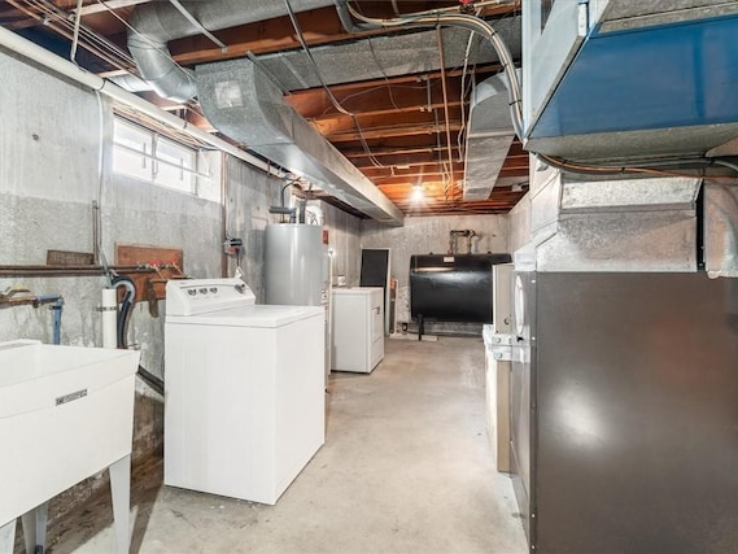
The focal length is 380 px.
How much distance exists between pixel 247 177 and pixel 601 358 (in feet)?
9.85

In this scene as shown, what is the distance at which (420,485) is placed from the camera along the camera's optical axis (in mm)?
2158

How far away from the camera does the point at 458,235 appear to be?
7.07 m

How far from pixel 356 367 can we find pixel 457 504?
8.23 ft

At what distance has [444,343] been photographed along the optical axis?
244 inches

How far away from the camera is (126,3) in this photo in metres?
1.42

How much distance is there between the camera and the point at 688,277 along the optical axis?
1.44m

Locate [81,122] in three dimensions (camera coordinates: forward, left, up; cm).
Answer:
(189, 148, 79)

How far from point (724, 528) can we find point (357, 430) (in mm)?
2040

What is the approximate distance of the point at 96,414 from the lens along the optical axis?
1278 mm

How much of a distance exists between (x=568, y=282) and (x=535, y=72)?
82 centimetres

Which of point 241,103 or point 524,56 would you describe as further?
point 241,103

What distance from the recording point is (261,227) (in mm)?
3614

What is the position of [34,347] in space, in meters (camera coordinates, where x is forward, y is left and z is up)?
(1.49, 1.36, -0.29)

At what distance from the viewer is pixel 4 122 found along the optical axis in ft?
5.11

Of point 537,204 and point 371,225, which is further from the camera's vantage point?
point 371,225

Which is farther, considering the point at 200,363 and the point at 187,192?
the point at 187,192

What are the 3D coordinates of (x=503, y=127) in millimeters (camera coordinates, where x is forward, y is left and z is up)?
(2244, -789, 877)

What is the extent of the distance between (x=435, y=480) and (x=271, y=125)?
7.15ft

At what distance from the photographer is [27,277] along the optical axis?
5.37 feet

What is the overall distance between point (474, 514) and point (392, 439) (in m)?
0.90

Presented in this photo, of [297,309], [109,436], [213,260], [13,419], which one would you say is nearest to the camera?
[13,419]

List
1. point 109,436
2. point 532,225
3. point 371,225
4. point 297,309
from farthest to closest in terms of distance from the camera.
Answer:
point 371,225 → point 297,309 → point 532,225 → point 109,436
